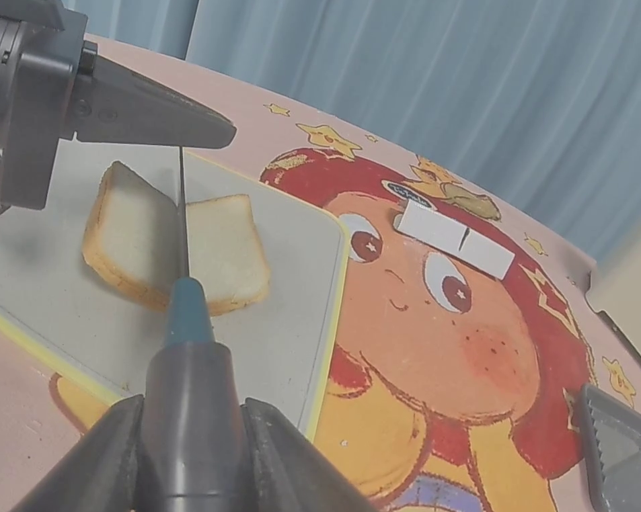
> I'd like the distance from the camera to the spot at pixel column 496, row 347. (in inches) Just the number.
10.1
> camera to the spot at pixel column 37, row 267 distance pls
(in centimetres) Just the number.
12.9
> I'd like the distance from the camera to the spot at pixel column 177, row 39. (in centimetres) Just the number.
84.1
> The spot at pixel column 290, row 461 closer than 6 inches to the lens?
yes
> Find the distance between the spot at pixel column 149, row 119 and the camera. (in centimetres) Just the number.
12.2
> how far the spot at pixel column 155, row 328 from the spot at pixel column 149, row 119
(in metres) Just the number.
0.092
